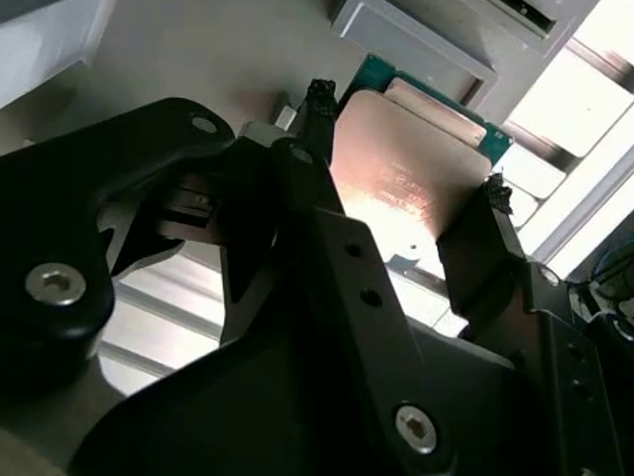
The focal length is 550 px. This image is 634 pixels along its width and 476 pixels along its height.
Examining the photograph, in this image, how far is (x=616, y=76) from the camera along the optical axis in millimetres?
195

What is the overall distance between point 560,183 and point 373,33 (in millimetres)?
106

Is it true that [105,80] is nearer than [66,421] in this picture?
No

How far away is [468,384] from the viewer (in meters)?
0.081

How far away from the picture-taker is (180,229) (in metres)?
0.106

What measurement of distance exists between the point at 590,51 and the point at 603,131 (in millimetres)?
34

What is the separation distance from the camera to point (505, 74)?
7.43 inches

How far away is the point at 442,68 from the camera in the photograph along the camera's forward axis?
0.180 m

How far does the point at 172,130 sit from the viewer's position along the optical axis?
10.1 centimetres

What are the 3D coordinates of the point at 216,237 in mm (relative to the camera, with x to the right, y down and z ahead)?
(-20, 0, 110)

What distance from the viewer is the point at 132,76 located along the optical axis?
7.86 inches

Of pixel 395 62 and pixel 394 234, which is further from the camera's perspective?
pixel 395 62

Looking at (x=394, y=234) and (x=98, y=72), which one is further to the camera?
(x=98, y=72)

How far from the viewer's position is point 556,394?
7.9 cm

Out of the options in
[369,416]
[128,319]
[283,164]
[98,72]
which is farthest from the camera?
[128,319]

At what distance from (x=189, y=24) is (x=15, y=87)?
0.061 metres

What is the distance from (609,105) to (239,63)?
142 mm

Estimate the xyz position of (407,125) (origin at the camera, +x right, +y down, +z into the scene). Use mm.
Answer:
(23, -28, 133)

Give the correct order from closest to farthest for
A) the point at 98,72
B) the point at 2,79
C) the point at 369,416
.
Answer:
1. the point at 369,416
2. the point at 2,79
3. the point at 98,72

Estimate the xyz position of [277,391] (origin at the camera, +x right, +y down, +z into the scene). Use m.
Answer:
(-0.005, 0.019, 0.069)

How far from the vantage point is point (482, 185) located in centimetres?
14.2

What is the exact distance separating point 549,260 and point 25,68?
0.216m

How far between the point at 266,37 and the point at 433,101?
0.080 meters
